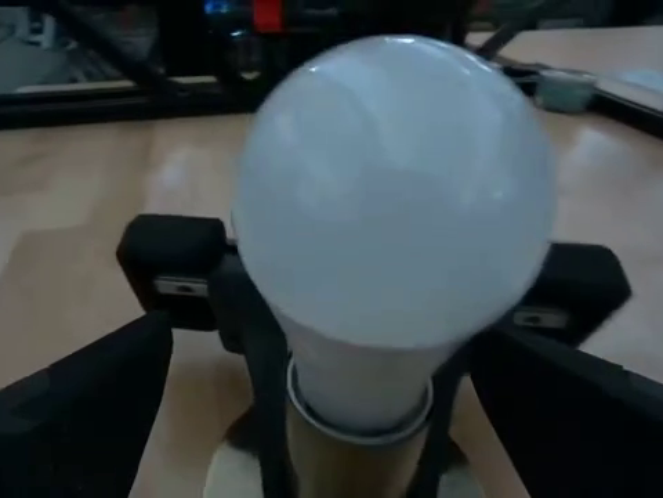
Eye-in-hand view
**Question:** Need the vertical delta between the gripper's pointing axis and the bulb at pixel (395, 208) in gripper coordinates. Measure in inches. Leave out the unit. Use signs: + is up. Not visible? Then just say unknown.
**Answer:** 1.5

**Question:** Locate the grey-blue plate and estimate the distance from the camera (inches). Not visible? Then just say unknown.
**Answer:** unknown

